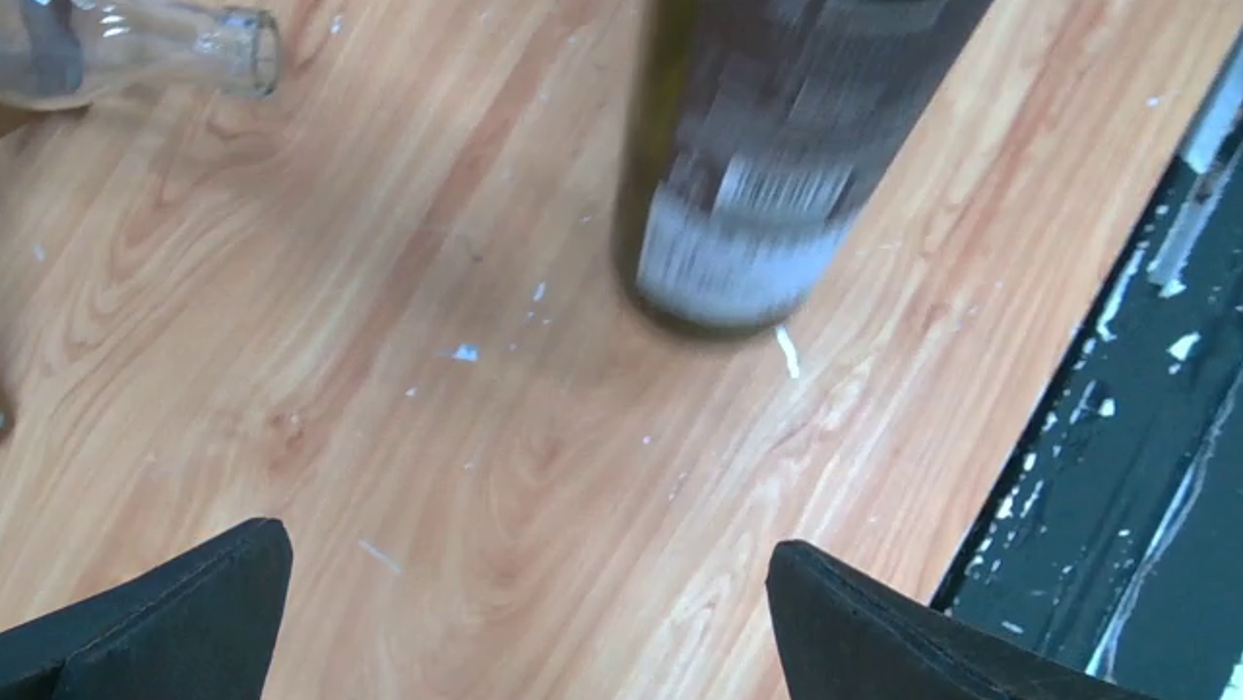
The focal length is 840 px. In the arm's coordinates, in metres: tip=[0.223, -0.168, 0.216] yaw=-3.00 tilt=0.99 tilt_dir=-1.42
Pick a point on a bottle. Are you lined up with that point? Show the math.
Bottle: pixel (796, 59)
Where the gripper would land if it went straight down: (537, 545)
Gap right in the picture ≈ 0.054 m
Gap up in the picture ≈ 0.102 m
Picture right, in the arm's axes = (cos(yaw), sin(yaw)) = (cos(-3.00), sin(-3.00)) = (-0.990, -0.141)
Picture up, in the arm's axes = (-sin(yaw), cos(yaw)) = (0.141, -0.990)
Move = gap right · picture right + gap up · picture up = 0.054 · (-0.990, -0.141) + 0.102 · (0.141, -0.990) = (-0.039, -0.109) m
Target = tip + move = (0.223, -0.168) + (-0.039, -0.109) = (0.184, -0.277) m
Distance to move = √((-0.039)² + (-0.109)²) = 0.116 m
Lined up (within 0.02 m)? 0.116 ≥ 0.02, so no
